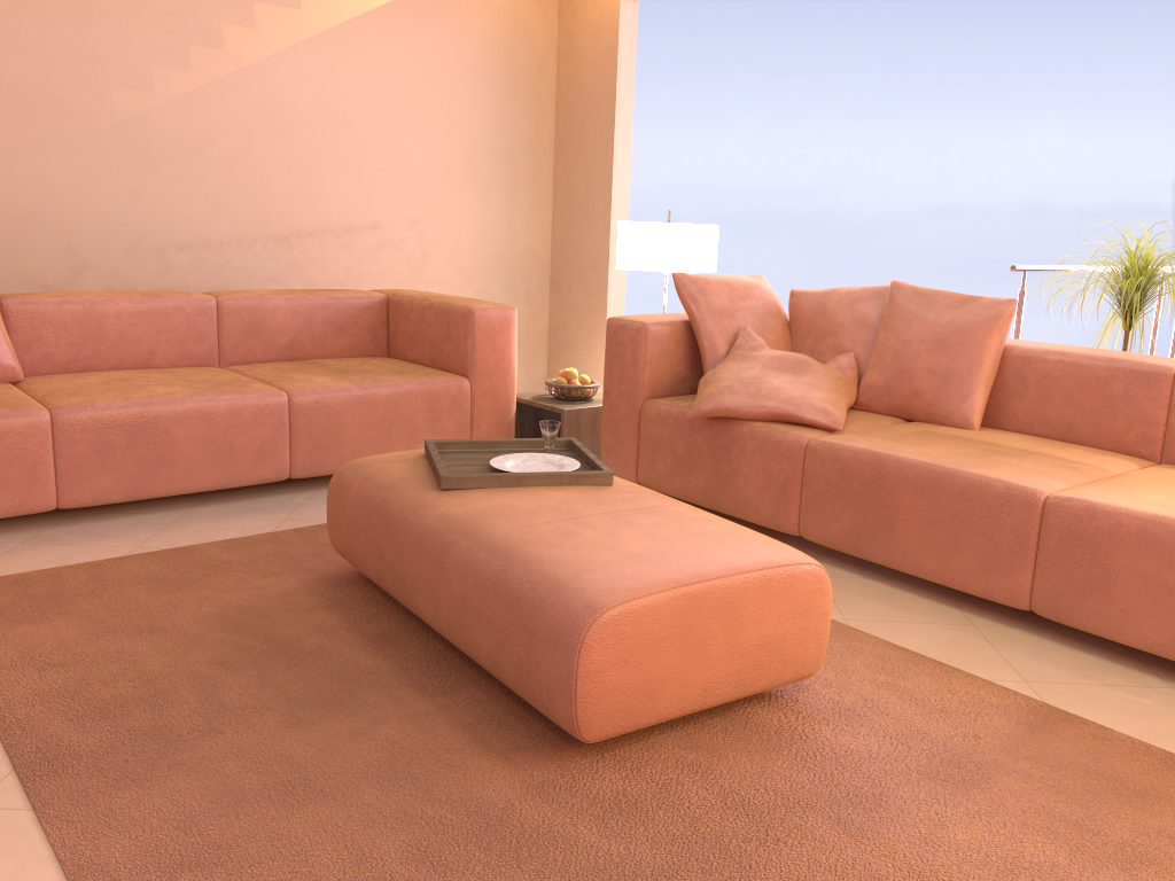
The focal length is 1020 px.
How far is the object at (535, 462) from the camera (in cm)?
268.7
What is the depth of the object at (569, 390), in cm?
431.5
